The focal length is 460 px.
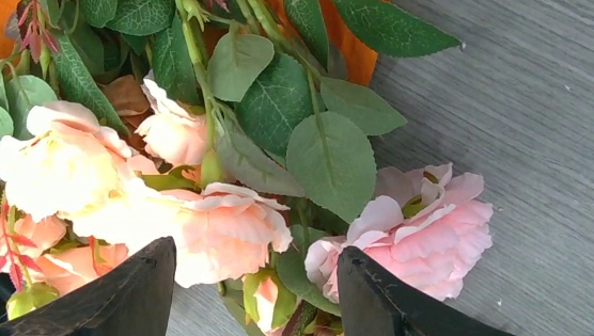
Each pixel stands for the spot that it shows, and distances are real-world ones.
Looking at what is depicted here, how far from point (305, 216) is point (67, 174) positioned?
10.3cm

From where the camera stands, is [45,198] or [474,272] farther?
[474,272]

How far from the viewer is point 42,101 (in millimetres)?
205

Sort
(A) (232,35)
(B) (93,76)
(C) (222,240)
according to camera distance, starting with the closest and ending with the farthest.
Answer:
(C) (222,240)
(A) (232,35)
(B) (93,76)

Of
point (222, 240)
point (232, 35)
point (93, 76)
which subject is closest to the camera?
point (222, 240)

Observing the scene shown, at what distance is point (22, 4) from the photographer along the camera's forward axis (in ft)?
0.692

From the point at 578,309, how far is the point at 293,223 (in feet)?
0.456

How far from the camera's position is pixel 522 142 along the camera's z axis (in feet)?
0.686

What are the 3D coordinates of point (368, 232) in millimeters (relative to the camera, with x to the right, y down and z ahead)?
(26, 24, 173)

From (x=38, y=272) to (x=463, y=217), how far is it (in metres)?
0.199

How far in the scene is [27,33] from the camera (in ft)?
0.681

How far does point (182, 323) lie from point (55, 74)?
6.91 inches

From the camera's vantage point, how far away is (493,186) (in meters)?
0.217

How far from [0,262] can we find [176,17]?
0.484 feet

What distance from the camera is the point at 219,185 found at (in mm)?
165

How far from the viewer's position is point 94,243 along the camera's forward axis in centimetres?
21.5

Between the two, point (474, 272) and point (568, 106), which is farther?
point (474, 272)

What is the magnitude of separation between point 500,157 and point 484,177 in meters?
0.011

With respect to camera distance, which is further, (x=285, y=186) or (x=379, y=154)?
(x=379, y=154)

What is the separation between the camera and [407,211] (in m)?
0.188

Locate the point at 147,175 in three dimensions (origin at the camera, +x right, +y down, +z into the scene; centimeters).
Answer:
(-5.8, 0.3, 17.5)

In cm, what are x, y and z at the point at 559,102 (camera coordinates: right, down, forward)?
(10.8, -2.7, 20.1)

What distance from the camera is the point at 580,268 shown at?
211 mm
